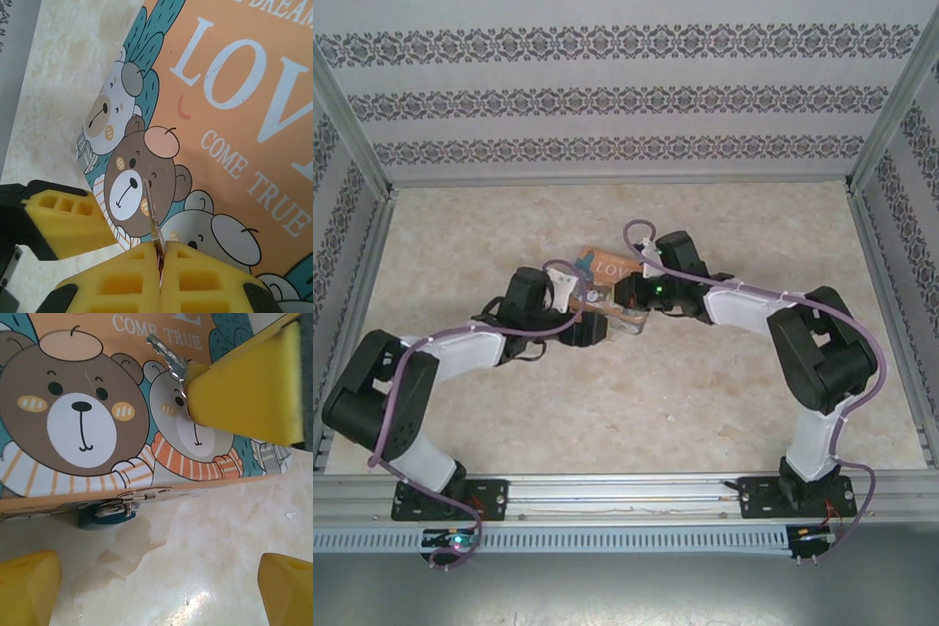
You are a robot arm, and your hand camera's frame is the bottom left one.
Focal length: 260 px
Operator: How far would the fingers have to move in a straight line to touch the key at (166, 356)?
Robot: 8.0 centimetres
